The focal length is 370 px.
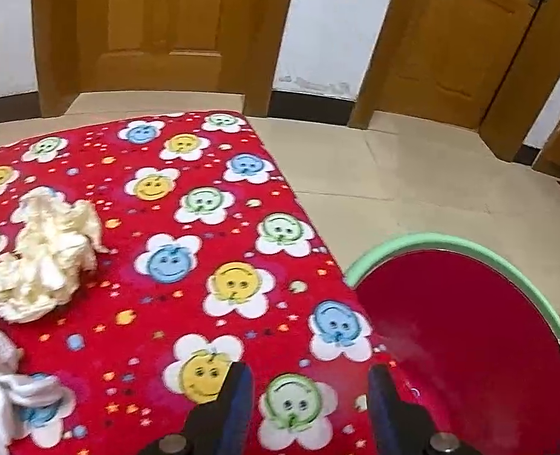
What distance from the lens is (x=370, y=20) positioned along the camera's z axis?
1221mm

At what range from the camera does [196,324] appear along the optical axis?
180mm

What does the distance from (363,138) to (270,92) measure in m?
0.43

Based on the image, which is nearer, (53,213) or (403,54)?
(53,213)

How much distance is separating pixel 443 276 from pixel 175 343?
249 millimetres

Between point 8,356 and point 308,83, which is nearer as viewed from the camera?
point 8,356

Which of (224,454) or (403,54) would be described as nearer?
(224,454)

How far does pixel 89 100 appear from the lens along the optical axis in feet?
4.74

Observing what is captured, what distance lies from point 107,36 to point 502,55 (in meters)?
1.89

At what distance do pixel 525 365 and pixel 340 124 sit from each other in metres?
1.39

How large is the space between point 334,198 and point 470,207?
1.896 ft

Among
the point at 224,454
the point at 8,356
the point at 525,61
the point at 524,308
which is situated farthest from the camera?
the point at 525,61

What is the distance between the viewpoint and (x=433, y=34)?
1470mm

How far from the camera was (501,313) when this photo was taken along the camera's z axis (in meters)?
0.31

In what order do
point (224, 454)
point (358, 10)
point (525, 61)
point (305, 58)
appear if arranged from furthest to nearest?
point (525, 61)
point (305, 58)
point (358, 10)
point (224, 454)

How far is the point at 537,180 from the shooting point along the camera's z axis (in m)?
1.69

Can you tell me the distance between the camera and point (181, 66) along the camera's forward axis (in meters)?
1.48

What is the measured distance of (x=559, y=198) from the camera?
1613 mm

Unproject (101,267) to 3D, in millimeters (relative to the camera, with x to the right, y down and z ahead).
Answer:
(-103, 20, 196)

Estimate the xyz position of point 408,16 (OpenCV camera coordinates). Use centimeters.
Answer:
(46.3, -82.9, 120.7)

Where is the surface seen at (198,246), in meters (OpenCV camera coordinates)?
(-0.048, 0.011, 0.218)

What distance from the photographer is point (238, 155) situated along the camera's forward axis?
29.2 cm

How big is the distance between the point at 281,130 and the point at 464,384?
1230 millimetres
